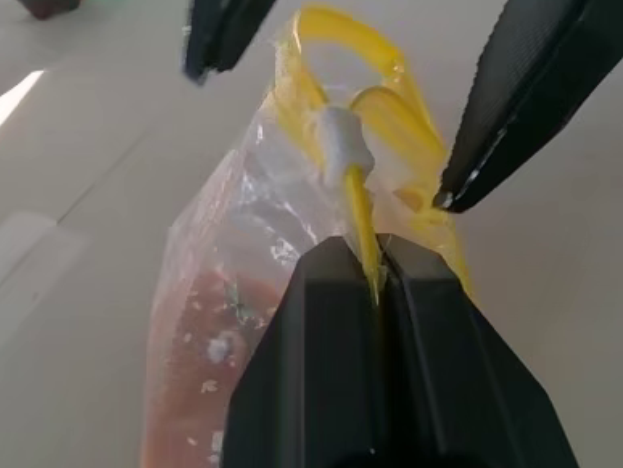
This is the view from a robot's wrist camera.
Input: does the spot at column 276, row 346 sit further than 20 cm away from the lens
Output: No
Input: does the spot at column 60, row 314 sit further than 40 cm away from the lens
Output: No
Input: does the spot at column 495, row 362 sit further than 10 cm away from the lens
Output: No
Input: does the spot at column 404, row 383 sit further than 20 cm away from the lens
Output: No
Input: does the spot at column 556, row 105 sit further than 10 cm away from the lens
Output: No
